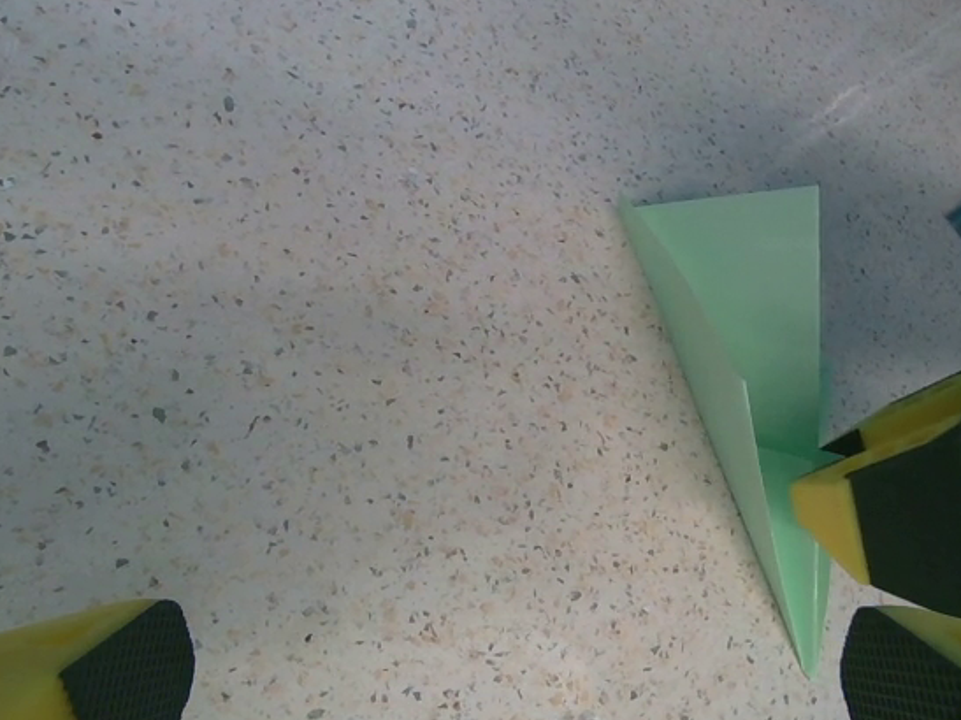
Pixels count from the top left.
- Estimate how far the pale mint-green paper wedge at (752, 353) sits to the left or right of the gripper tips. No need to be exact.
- right by 0.10 meters
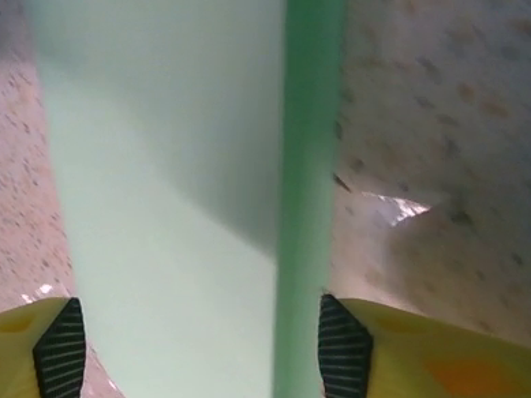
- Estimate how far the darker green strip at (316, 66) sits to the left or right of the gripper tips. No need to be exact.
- right by 0.02 meters
